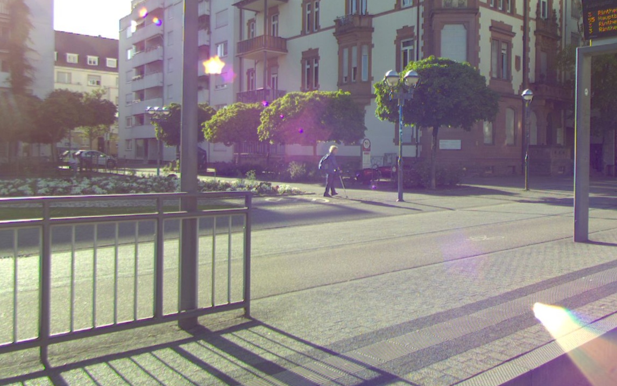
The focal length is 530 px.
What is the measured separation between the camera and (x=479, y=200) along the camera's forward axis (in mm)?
16187

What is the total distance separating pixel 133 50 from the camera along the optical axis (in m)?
65.8

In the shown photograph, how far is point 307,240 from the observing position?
8448 millimetres

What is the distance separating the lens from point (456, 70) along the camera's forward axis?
20020 mm

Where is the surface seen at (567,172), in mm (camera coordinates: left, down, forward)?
(-15843, -1174, 31818)

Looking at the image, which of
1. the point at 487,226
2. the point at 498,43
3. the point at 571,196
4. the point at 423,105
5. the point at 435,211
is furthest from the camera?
the point at 498,43

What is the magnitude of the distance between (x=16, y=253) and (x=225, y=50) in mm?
42282

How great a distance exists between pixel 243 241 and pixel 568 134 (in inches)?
1310

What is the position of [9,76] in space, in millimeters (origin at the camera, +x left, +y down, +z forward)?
(25029, -9476, 45690)

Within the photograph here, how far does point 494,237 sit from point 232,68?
136 ft

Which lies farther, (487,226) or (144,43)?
(144,43)

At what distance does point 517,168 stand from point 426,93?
48.2 feet

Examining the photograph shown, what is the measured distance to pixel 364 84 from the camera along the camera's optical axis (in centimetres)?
3314

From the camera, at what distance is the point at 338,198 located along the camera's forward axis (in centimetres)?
1594

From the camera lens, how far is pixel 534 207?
533 inches

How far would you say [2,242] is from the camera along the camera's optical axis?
8991 millimetres

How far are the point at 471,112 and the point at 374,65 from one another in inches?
479

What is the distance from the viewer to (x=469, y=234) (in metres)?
8.61

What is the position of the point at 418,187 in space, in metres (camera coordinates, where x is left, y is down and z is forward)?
(-4.43, -0.20, 21.26)

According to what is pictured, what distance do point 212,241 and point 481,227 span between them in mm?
4725

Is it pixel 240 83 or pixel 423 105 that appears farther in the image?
pixel 240 83

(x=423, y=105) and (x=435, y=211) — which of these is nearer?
(x=435, y=211)

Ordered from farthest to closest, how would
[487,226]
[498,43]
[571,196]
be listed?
[498,43]
[571,196]
[487,226]
